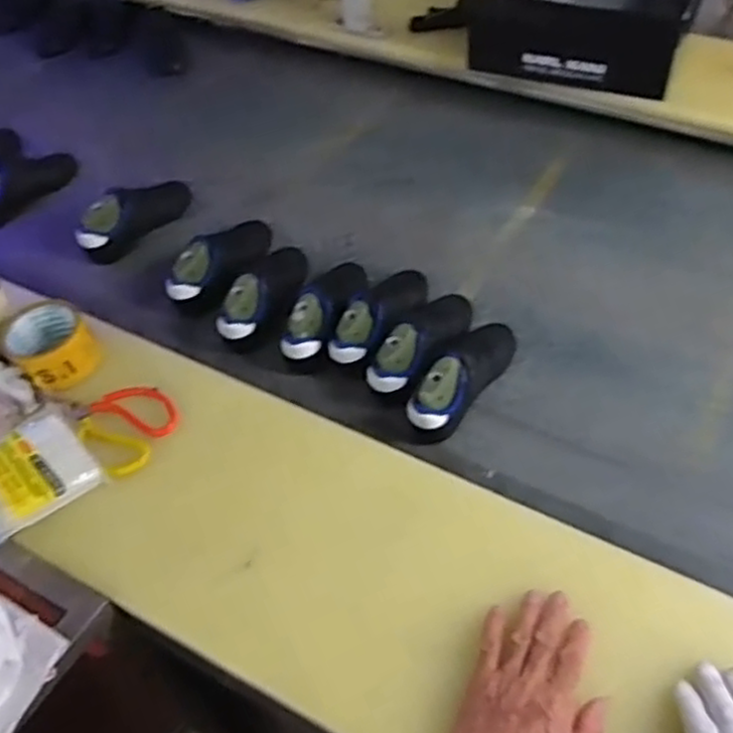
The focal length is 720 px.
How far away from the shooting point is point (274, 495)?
72.6cm

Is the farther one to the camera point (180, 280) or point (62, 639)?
point (180, 280)

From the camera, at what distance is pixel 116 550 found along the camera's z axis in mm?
721

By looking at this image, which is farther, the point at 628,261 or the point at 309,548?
the point at 628,261

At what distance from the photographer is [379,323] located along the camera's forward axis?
2.902 feet

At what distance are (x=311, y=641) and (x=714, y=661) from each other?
0.353 meters

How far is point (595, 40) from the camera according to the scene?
1125 mm

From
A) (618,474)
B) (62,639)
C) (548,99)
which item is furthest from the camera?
(548,99)

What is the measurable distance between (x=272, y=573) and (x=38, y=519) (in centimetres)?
23.9

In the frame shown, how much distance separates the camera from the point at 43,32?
4.945 ft

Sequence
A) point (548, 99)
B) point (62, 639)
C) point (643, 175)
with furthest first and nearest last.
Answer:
point (548, 99) → point (643, 175) → point (62, 639)

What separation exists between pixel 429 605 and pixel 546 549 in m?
0.122

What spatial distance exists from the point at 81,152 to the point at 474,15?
0.693 metres

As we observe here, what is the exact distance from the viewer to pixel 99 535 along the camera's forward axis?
28.86 inches

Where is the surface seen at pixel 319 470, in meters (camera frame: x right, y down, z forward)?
(-0.046, 0.107, 0.736)

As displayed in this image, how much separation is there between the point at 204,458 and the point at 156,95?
846 mm

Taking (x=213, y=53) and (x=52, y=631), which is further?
(x=213, y=53)

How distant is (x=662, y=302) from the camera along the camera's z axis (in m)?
0.919

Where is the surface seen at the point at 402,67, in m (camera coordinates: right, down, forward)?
(0.069, -0.550, 1.358)

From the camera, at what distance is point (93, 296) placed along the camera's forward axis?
1.046m

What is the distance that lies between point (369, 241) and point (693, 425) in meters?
0.526

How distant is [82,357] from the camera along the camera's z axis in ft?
2.832

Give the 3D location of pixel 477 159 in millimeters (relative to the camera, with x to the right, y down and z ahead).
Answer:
(185, -339, 1194)
